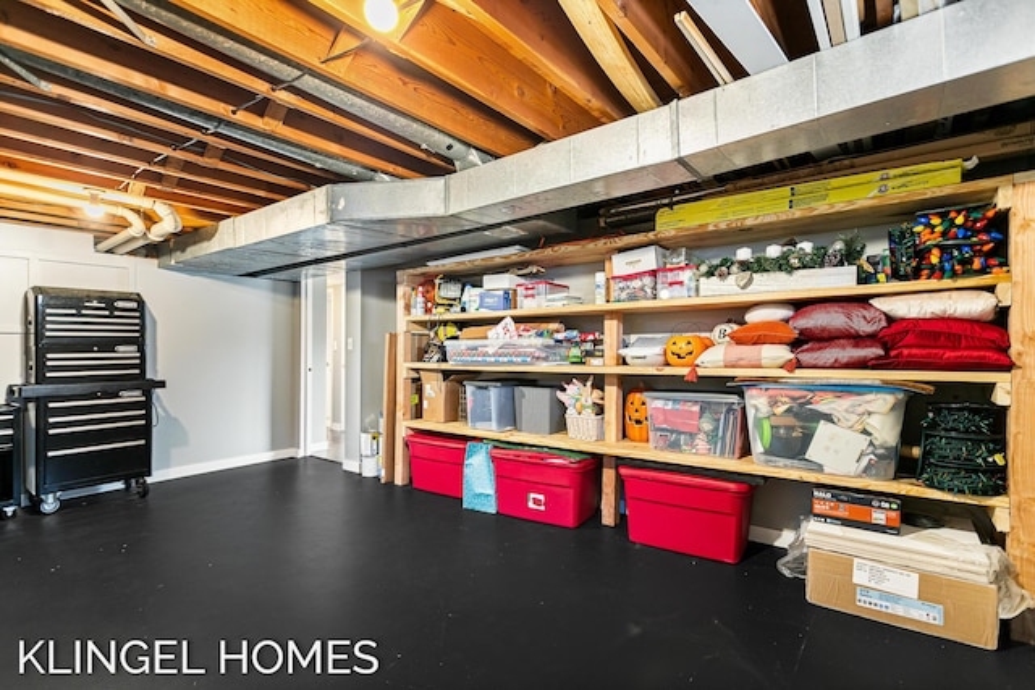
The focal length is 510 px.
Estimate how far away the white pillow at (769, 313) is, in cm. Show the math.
Opposite edges: (744, 314), (794, 312)
Real size ≈ 26.7 cm
Size in the image = √((794 - 744)² + (314 - 312)²) = 50 px
Depth = focal length × real size / size in the image = 510 × 26.7 / 50 = 272.3 cm
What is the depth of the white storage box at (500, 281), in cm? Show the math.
Opposite edges: (481, 282), (523, 281)
Real size ≈ 31.6 cm
Size in the image = √((523 - 481)² + (282 - 281)²) = 42 px
Depth = focal length × real size / size in the image = 510 × 31.6 / 42 = 383.7 cm
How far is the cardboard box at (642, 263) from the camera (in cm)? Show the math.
Opposite edges: (610, 262), (666, 252)
Real size ≈ 35.3 cm
Size in the image = √((666 - 610)² + (262 - 252)²) = 57 px
Depth = focal length × real size / size in the image = 510 × 35.3 / 57 = 315.8 cm
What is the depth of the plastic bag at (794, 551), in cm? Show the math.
Opposite edges: (802, 515), (796, 579)
Real size ≈ 33.5 cm
Size in the image = √((802 - 796)² + (579 - 515)²) = 64 px
Depth = focal length × real size / size in the image = 510 × 33.5 / 64 = 267.0 cm
